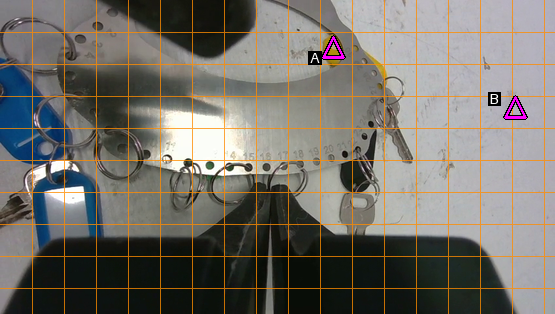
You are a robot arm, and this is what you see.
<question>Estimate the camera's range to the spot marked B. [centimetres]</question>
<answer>24</answer>
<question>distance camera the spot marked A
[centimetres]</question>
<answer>18</answer>
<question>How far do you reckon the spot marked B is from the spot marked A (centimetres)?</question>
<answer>18</answer>
